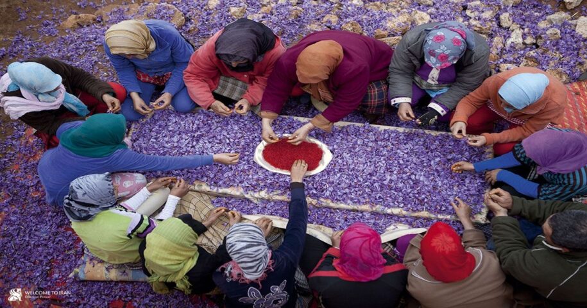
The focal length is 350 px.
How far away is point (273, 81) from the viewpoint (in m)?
3.07

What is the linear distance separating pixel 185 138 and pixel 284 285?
1.67 metres

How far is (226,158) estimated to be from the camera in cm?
292

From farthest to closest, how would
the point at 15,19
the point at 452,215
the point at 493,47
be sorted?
the point at 15,19
the point at 493,47
the point at 452,215

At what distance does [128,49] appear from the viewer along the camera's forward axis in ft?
9.48

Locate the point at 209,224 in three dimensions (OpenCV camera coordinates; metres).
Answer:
(-0.66, 0.55, 2.78)

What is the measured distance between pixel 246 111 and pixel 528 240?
2.48 meters

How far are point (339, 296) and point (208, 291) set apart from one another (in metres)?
0.98

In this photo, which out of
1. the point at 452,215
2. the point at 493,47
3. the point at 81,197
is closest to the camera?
the point at 81,197

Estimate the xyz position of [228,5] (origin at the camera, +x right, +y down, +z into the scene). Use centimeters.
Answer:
(-79, -179, 427)

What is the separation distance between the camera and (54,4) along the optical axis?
455 centimetres

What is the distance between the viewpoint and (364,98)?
3170 mm

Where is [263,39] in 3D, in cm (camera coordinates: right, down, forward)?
(-24, -93, 288)

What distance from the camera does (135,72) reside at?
3.44 m

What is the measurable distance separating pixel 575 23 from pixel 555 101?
73.0 inches

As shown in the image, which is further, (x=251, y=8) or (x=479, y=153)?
(x=251, y=8)

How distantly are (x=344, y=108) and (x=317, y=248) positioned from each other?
1.16m

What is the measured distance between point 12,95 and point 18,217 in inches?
46.2

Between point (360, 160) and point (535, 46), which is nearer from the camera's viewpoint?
point (360, 160)

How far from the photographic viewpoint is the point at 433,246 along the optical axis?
2039 mm

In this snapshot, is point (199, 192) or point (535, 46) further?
point (535, 46)

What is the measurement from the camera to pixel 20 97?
2764 millimetres

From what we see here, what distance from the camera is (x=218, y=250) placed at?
2.45 m
